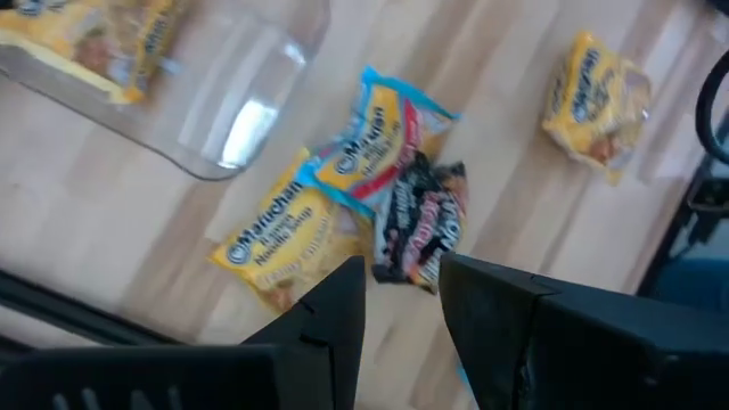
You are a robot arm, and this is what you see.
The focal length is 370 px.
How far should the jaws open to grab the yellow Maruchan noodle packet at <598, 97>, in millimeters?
113
